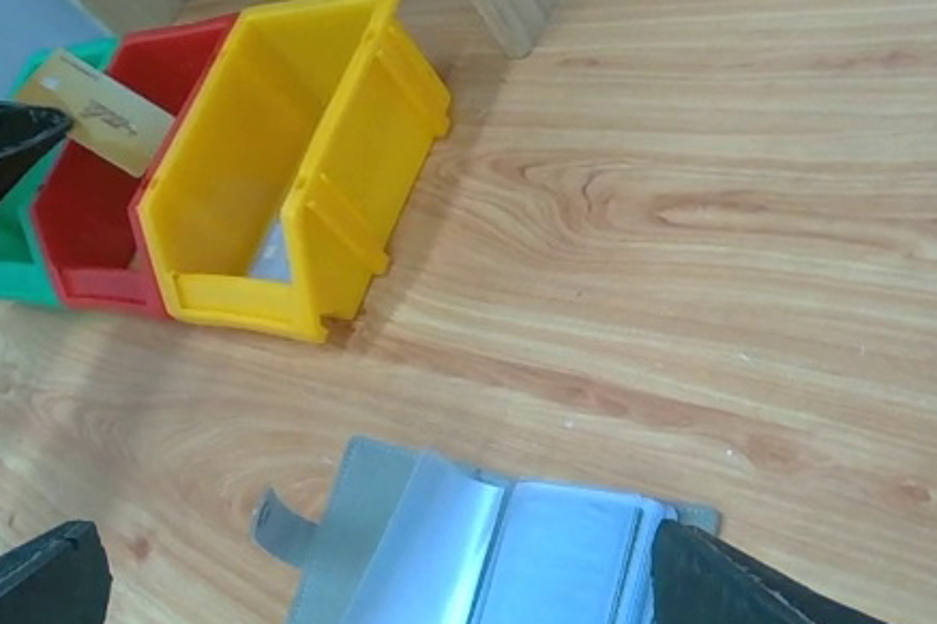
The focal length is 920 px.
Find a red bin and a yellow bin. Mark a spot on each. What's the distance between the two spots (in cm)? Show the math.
Red bin: pixel (161, 61), depth ≈ 59.8 cm
Yellow bin: pixel (236, 174), depth ≈ 53.4 cm
Gap across the image ≈ 11.0 cm
Depth gap = 59.8 - 53.4 = 6.4 cm
Distance = √(gap across the image² + depth gap²) = √(11.0² + 6.4²) = 12.7 cm
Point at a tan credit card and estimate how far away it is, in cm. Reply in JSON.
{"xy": [116, 121], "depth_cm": 56.3}
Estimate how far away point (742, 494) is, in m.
0.335
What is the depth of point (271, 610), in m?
0.437
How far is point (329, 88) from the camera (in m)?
0.544
